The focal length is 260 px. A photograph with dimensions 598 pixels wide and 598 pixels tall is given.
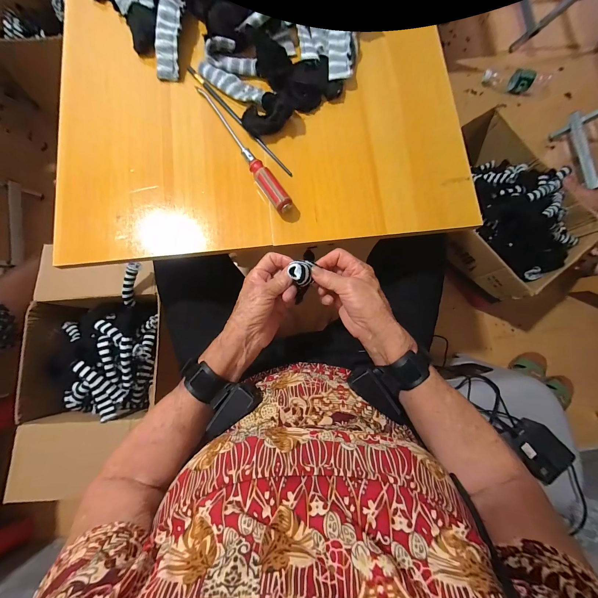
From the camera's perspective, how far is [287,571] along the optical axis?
0.161m

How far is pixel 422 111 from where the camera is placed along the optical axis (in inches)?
15.47

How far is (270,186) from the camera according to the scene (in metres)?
0.345

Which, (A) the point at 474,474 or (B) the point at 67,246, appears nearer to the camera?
(A) the point at 474,474

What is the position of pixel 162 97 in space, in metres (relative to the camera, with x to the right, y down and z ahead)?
(-0.208, -0.307, 0.396)

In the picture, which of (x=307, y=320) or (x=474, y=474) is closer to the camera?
(x=474, y=474)

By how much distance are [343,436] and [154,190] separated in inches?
15.81

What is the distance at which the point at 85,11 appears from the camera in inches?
16.54

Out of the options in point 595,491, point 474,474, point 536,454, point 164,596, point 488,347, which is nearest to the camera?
point 164,596

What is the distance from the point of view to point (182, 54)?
0.399 metres

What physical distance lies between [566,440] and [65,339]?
1.153m

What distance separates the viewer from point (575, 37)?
0.986 metres

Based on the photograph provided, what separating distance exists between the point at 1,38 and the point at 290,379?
3.957 ft

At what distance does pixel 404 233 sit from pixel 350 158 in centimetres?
13.6

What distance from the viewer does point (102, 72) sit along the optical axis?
402 millimetres

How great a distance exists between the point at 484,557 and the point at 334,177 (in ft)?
1.335

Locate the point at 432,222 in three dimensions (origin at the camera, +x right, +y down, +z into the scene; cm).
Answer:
(18.9, -10.7, 36.5)

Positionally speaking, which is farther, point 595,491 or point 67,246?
point 595,491

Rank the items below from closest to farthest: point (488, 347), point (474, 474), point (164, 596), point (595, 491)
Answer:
point (164, 596)
point (474, 474)
point (595, 491)
point (488, 347)

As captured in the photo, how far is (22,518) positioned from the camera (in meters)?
0.710

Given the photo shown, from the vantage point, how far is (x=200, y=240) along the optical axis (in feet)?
1.198

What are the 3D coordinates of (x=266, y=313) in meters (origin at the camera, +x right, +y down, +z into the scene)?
(-0.040, 0.017, 0.314)

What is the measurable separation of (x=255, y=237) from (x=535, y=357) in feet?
3.148
